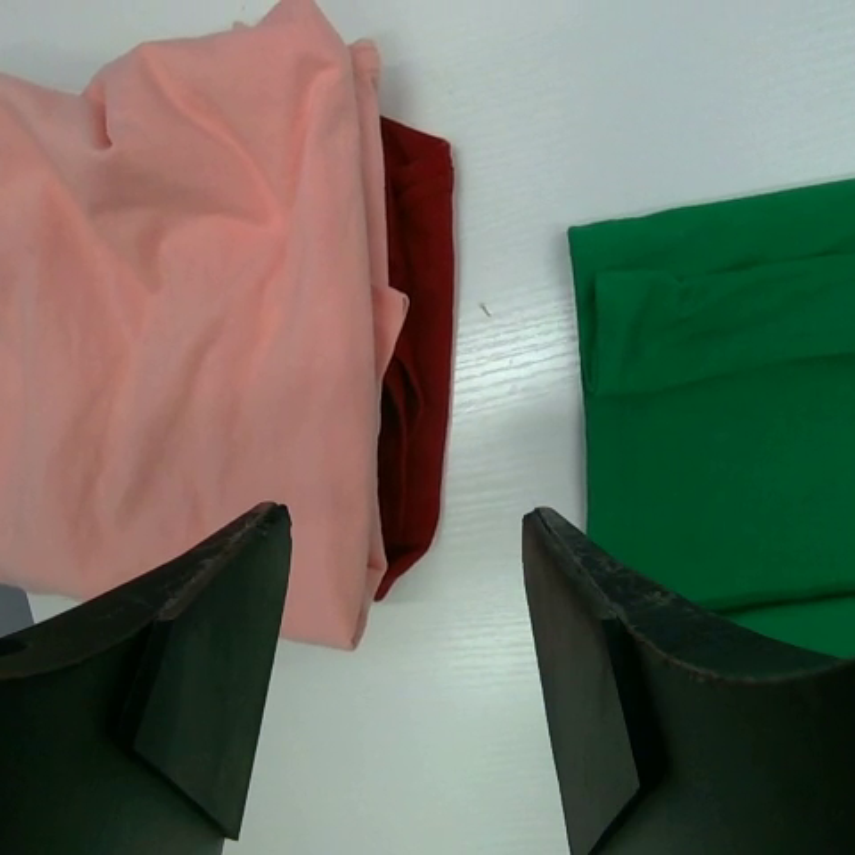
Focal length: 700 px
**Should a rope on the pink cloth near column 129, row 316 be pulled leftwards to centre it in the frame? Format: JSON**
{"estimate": "no"}

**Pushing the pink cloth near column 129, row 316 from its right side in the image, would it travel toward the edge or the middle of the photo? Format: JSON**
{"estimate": "the edge"}

